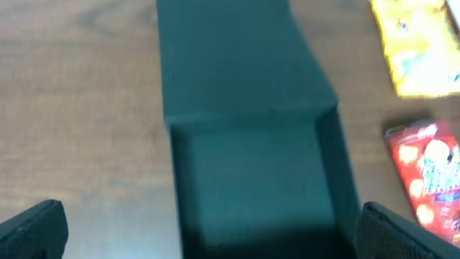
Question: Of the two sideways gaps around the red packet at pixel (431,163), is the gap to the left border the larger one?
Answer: yes

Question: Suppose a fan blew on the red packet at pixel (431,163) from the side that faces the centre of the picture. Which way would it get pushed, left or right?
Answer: right

